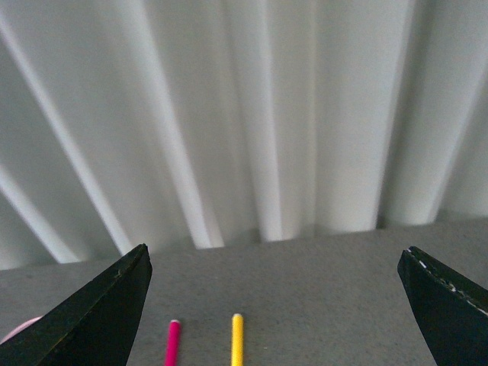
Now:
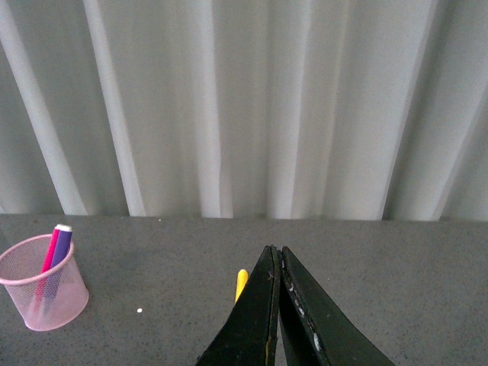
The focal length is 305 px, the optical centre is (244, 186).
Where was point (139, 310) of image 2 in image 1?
out of view
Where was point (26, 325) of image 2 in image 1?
out of view
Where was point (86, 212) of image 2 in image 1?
[78, 259]
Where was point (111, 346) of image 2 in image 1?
out of view
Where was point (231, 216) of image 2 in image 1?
[222, 244]
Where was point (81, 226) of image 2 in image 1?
[74, 275]
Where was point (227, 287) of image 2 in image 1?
[223, 334]
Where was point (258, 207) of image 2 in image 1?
[249, 227]
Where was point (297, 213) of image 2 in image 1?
[289, 232]
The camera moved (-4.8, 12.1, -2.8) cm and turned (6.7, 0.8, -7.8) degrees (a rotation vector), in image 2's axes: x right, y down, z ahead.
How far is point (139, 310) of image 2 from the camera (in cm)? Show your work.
Same point in image 1: out of view, so can't triangulate
Depth ~ 42.9 cm
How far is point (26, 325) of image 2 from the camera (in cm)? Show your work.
Same point in image 1: out of view, so can't triangulate
Depth ~ 40.5 cm
